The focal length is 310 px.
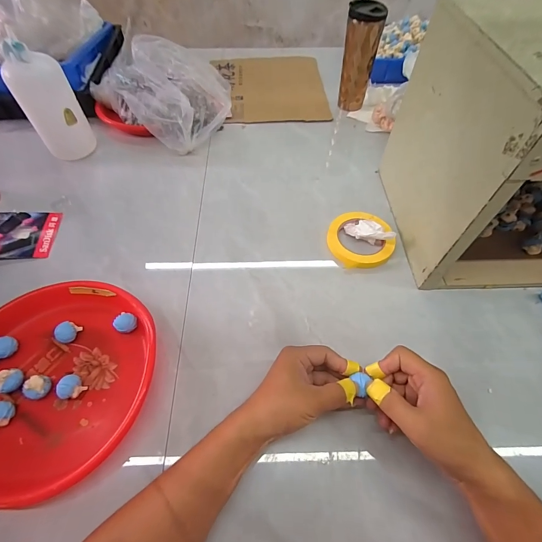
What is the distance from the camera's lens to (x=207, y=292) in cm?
47.4

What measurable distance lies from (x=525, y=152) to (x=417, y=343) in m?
0.26

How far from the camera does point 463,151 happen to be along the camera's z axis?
367mm

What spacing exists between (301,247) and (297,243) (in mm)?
11

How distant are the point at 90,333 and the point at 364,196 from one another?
0.50 m

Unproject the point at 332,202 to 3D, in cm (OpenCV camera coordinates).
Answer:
(11.3, -12.5, 56.4)

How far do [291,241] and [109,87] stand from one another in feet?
1.71

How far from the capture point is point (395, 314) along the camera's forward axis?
1.487ft

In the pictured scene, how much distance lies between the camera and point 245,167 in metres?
0.63

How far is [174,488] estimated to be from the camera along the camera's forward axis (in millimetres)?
288

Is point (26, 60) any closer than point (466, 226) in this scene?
No

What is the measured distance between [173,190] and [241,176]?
0.447 ft

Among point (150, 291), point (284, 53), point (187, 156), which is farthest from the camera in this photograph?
point (284, 53)

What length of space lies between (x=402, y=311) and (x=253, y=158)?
1.382 feet

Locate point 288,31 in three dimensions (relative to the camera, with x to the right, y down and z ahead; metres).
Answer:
(0.103, -1.381, 1.773)

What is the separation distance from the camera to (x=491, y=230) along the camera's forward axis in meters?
0.51

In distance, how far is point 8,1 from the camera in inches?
23.97

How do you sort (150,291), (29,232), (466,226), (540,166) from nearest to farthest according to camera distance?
(540,166)
(466,226)
(150,291)
(29,232)

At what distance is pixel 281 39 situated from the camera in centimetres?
180.3

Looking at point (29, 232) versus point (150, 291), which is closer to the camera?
point (150, 291)

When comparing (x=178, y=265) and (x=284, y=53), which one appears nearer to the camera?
(x=178, y=265)

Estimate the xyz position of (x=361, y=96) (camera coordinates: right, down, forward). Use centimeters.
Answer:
(21.0, -40.7, 71.6)

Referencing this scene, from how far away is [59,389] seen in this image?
0.36 metres
